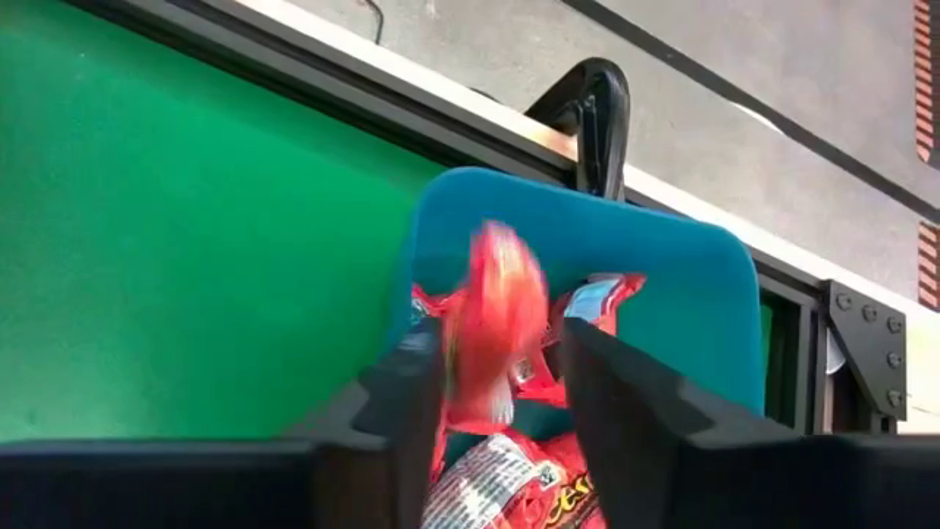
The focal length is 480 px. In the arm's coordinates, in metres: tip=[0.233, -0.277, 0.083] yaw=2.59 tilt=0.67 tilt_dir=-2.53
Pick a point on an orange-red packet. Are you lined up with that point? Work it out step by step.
Orange-red packet: pixel (492, 337)
Going straight down, the gripper lands at: (495, 349)
Gap right in the picture ≈ -0.001 m
Gap up in the picture ≈ 0.003 m
Picture right, in the arm's axes = (cos(yaw), sin(yaw)) = (cos(2.59), sin(2.59)) = (-0.852, 0.524)
Picture up, in the arm's axes = (-sin(yaw), cos(yaw)) = (-0.524, -0.852)
Move = gap right × picture right + gap up × picture up = -0.001 × (-0.852, 0.524) + 0.003 × (-0.524, -0.852) = (-0.001, -0.003) m
Goal = tip + move = (0.233, -0.277) + (-0.001, -0.003) = (0.232, -0.280) m
Distance to move = √((-0.001)² + (-0.003)²) = 0.003 m
Lined up (within 0.02 m)? 0.003 < 0.02, so yes
